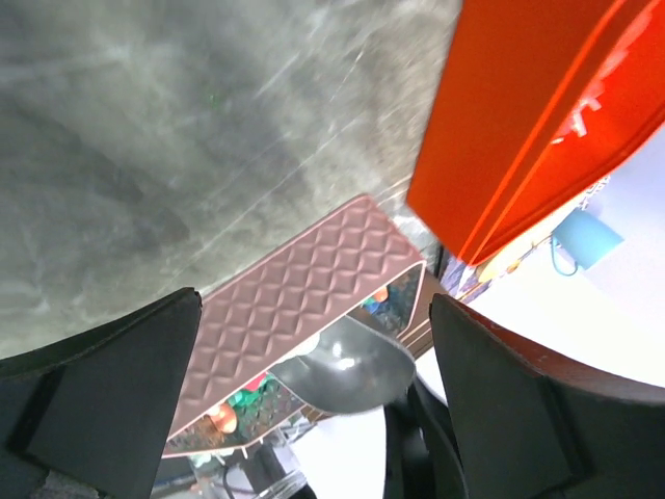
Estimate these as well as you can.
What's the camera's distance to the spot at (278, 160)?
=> I'd say 16.5 centimetres.
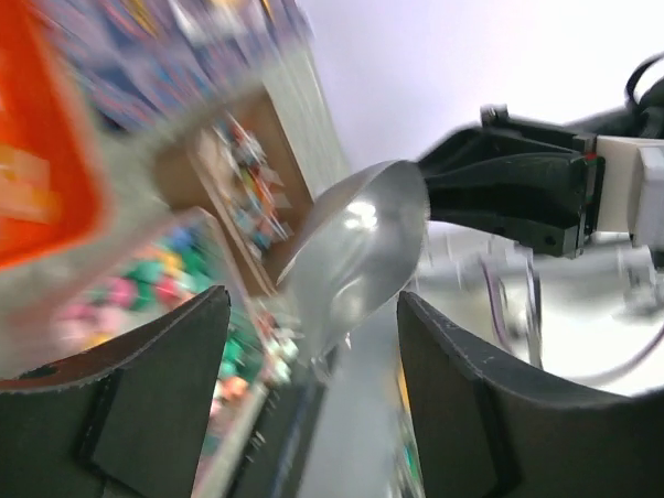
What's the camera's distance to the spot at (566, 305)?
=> I'd say 115.8 centimetres.
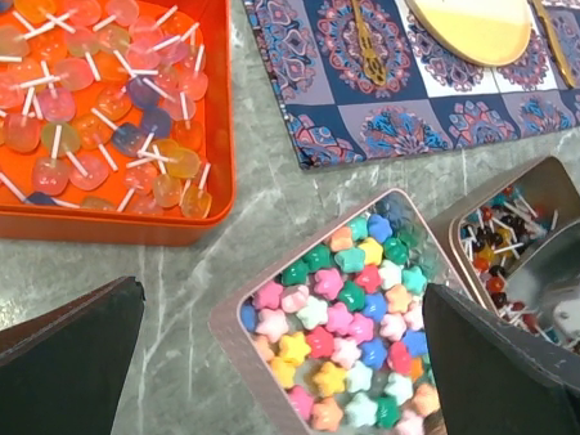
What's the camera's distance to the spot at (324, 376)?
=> I'd say 34.5 centimetres.
